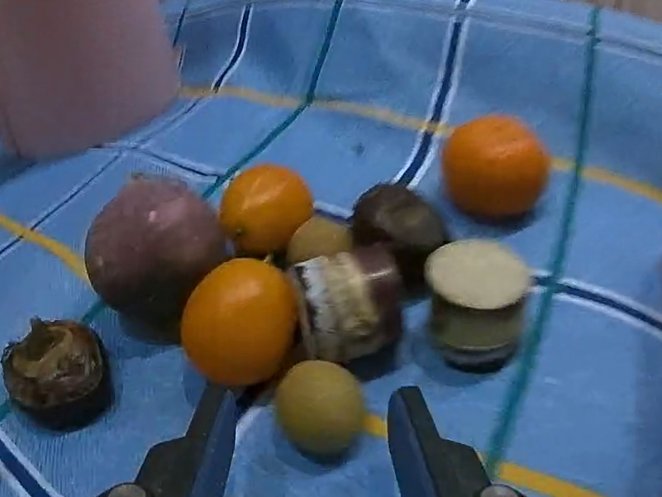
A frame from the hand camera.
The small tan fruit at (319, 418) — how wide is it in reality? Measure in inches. 1.1 in
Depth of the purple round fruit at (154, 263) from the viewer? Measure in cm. 15.8 cm
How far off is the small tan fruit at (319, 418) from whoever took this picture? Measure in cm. 13.1 cm
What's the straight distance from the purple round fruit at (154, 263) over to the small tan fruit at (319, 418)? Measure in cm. 7.2 cm
